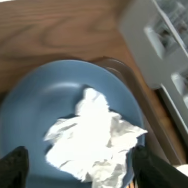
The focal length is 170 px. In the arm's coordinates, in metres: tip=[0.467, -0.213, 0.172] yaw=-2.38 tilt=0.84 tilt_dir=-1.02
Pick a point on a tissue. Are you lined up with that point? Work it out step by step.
Tissue: pixel (90, 136)
Spot straight below the gripper: (52, 155)
Gap right in the picture ≈ 0.052 m
Gap up in the picture ≈ 0.027 m
Picture right, in the arm's axes = (cos(yaw), sin(yaw)) = (cos(-2.38), sin(-2.38)) = (-0.724, -0.690)
Picture up, in the arm's axes = (-sin(yaw), cos(yaw)) = (0.690, -0.724)
Move = gap right × picture right + gap up × picture up = 0.052 × (-0.724, -0.690) + 0.027 × (0.690, -0.724) = (-0.019, -0.055) m
Target = tip + move = (0.467, -0.213) + (-0.019, -0.055) = (0.448, -0.268) m
Distance to move = √((-0.019)² + (-0.055)²) = 0.058 m
Lined up (within 0.02 m)? 0.058 ≥ 0.02, so no
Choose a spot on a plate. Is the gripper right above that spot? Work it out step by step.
Plate: pixel (41, 99)
Spot straight below the gripper: (52, 155)
Gap right in the picture ≈ -0.021 m
Gap up in the picture ≈ 0.084 m
Picture right, in the arm's axes = (cos(yaw), sin(yaw)) = (cos(-2.38), sin(-2.38)) = (-0.724, -0.690)
Picture up, in the arm's axes = (-sin(yaw), cos(yaw)) = (0.690, -0.724)
Move = gap right × picture right + gap up × picture up = -0.021 × (-0.724, -0.690) + 0.084 × (0.690, -0.724) = (0.073, -0.046) m
Target = tip + move = (0.467, -0.213) + (0.073, -0.046) = (0.540, -0.259) m
Distance to move = √(0.073² + (-0.046)²) = 0.086 m
Lined up (within 0.02 m)? 0.086 ≥ 0.02, so no
